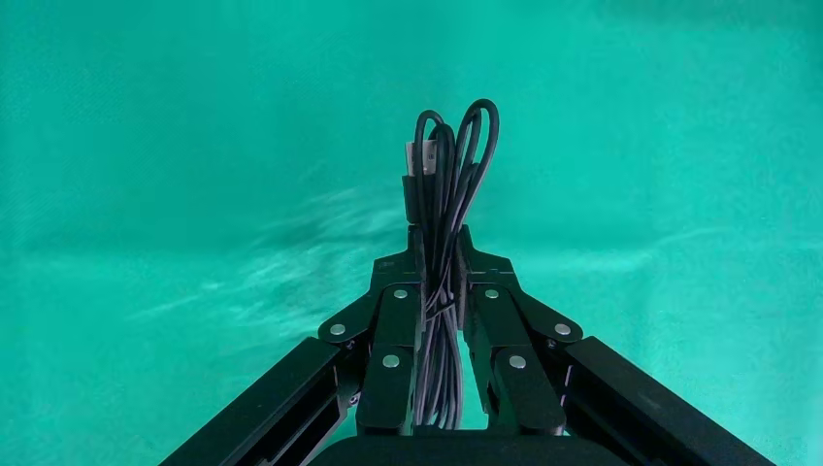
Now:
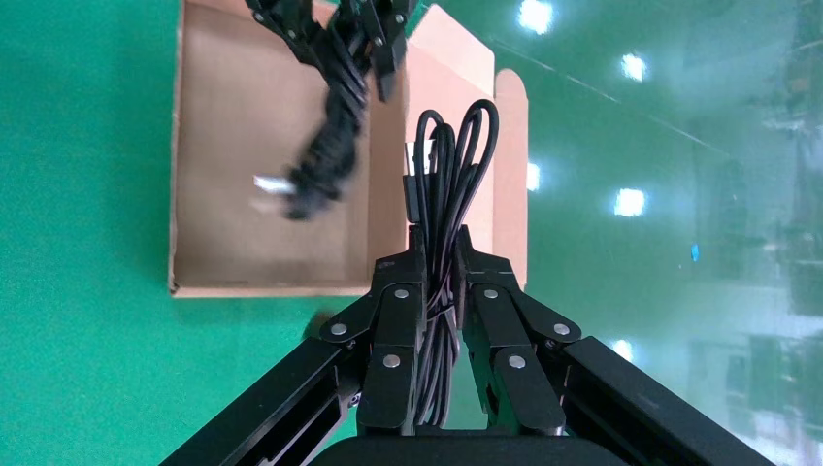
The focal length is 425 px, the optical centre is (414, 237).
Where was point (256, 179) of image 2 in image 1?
out of view
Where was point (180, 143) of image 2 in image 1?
out of view
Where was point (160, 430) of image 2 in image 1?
[568, 157]
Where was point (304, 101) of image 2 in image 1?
out of view
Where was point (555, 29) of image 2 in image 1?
out of view
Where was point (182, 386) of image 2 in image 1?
[591, 101]
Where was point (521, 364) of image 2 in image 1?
on the gripper
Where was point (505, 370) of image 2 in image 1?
on the gripper
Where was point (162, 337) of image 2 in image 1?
[566, 30]
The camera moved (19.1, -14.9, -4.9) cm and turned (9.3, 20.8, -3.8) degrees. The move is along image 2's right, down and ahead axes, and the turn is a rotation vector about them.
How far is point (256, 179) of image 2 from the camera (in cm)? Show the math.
In image 1: out of view, so can't triangulate
Depth ≈ 35.8 cm
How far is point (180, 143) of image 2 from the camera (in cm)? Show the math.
In image 1: out of view, so can't triangulate
Depth ≈ 32.7 cm
